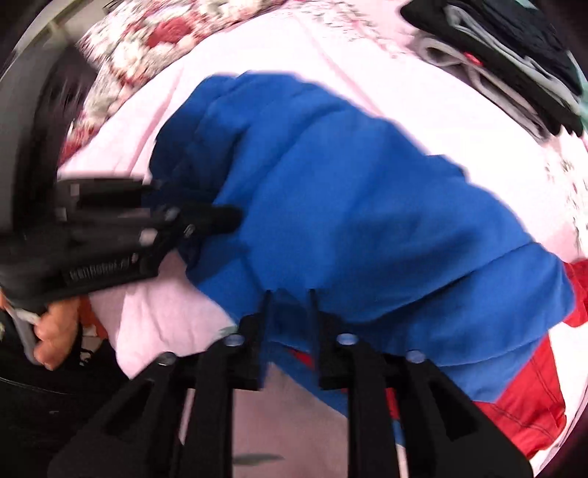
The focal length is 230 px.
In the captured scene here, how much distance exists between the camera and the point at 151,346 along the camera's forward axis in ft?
0.46

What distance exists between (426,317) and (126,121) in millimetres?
416

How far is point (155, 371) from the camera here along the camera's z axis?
55 millimetres

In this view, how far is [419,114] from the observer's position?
18.2 cm

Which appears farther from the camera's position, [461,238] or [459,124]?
[459,124]

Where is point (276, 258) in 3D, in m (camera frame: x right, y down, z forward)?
(-0.009, 0.011, 0.130)

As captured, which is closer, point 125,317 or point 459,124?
point 125,317

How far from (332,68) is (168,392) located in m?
0.31

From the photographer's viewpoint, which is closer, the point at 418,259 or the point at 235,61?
the point at 418,259

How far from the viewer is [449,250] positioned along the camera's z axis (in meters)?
0.10

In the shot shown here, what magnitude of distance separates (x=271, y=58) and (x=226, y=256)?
0.27 metres

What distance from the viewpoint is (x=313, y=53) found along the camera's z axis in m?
0.22

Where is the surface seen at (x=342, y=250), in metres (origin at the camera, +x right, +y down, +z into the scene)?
(0.027, 0.006, 0.119)

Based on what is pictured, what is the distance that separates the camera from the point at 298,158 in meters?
0.13

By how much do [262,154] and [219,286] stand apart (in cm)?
8.7

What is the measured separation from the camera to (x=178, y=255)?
6.36 inches

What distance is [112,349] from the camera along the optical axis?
5.56 inches
